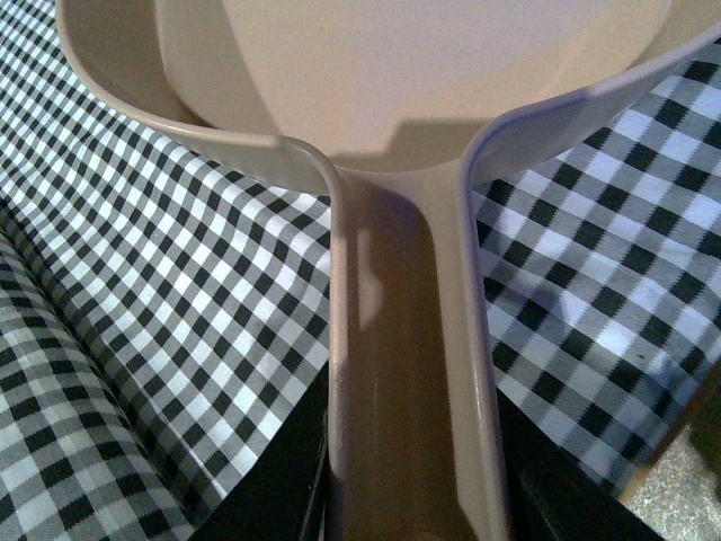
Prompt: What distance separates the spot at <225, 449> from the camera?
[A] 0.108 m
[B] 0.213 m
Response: B

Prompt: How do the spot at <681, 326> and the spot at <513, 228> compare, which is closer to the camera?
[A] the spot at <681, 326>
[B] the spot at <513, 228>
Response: A

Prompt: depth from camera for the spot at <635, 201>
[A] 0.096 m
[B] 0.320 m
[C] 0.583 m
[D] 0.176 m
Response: D

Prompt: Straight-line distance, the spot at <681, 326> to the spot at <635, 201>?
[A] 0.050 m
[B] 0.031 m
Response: A

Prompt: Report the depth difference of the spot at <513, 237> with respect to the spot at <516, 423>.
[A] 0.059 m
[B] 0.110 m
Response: B

